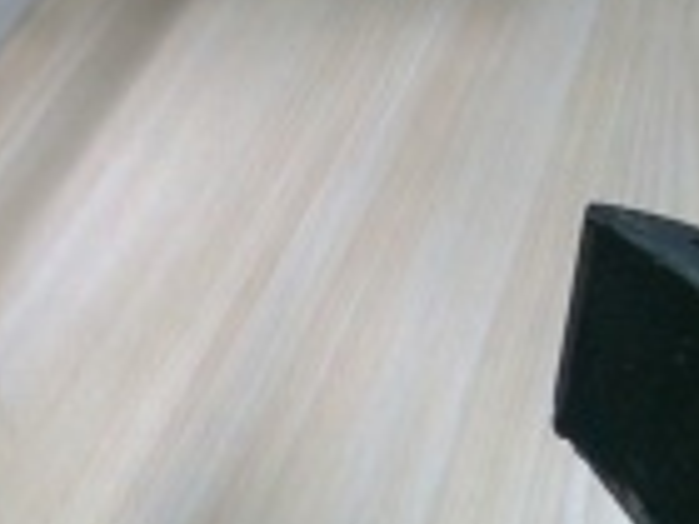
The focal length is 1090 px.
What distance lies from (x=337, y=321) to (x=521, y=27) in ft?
0.334

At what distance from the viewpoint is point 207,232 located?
0.705ft

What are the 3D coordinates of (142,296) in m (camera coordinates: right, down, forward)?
(-0.039, 0.007, 0.202)

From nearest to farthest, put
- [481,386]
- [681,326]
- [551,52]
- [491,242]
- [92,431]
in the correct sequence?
[681,326] < [92,431] < [481,386] < [491,242] < [551,52]

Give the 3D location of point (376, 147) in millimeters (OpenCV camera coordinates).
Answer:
(5, -25, 238)

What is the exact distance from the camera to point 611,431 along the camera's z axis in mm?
102

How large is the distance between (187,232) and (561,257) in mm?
75

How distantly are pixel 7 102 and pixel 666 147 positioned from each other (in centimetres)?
14.5

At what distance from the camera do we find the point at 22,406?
7.22 inches

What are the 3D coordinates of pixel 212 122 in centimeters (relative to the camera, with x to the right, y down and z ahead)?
(-3.0, -3.0, 23.2)

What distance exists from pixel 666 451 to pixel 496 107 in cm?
16.6

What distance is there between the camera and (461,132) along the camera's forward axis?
24.7 cm

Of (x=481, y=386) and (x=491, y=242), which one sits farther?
(x=491, y=242)

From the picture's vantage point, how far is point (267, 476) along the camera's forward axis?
0.616ft

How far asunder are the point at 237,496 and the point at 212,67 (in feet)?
0.333

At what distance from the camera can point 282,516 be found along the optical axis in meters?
0.185

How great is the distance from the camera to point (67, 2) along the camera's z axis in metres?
0.244

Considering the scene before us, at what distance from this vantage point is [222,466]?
187mm

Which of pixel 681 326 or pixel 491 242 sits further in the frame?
pixel 491 242

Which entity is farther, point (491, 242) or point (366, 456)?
point (491, 242)

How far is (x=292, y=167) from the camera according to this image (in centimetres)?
23.0

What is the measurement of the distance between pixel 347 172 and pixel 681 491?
0.478ft

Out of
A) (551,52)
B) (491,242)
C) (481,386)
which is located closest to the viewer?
(481,386)
